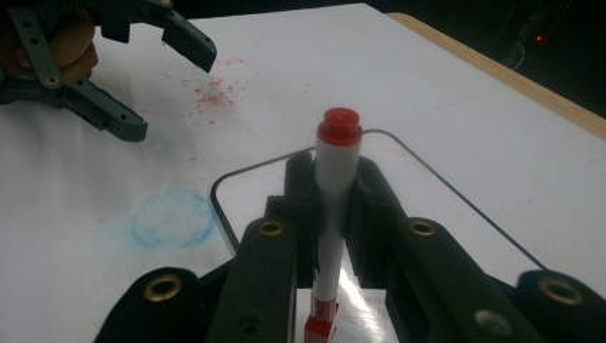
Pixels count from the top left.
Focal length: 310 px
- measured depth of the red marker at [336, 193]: 87 mm
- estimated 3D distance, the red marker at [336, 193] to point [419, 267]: 32 mm
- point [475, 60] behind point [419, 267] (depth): 381 mm
